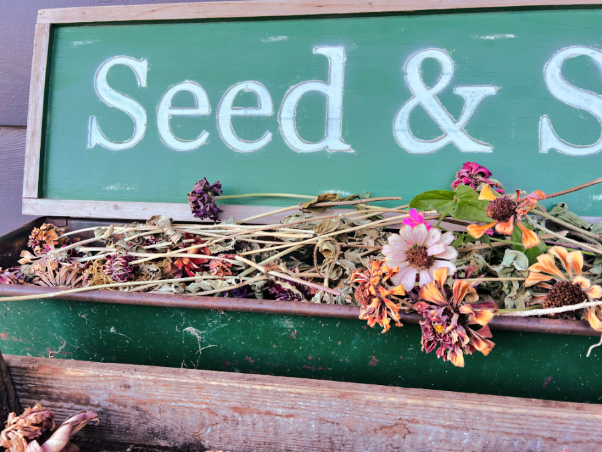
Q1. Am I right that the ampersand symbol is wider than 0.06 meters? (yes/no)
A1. Yes

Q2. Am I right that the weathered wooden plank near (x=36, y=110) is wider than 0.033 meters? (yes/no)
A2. No

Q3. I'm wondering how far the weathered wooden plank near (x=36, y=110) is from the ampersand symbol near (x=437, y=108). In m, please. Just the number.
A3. 0.450

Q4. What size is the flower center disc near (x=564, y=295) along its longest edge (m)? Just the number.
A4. 0.026

